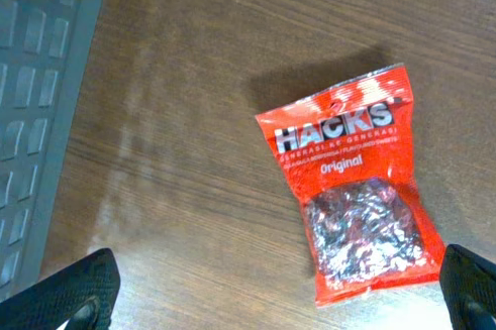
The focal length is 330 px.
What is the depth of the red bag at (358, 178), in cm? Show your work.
Real size: about 15.9 cm
Endpoints: (329, 88), (393, 286)
Size in pixels = sqrt((393 - 329)^2 + (286 - 88)^2) = 208 px
Depth = focal length * real size / size in pixels = 330 * 15.9 / 208 = 25.2 cm
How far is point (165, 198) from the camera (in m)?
0.289
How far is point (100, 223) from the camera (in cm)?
29.9
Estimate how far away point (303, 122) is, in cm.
25.2
